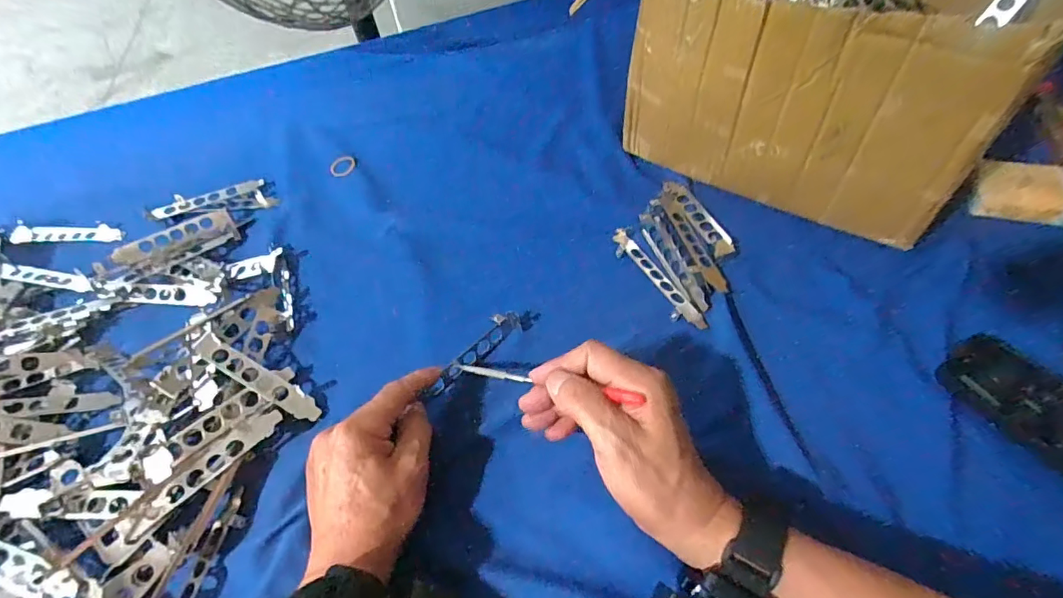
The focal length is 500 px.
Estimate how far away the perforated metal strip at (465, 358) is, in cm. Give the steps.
Edges: (421, 400), (517, 313)
Actual span: about 10.7 cm
Span in the image = sqrt((517 - 421)^2 + (400 - 313)^2) = 130 px
Distance from the camera = focal length * actual span / span in the image = 500 * 10.7 / 130 = 41.2 cm
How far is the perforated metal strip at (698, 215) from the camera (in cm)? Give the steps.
Edges: (667, 181), (729, 254)
Actual span: about 9.3 cm
Span in the image = sqrt((729 - 667)^2 + (254 - 181)^2) = 96 px
Distance from the camera = focal length * actual span / span in the image = 500 * 9.3 / 96 = 48.4 cm
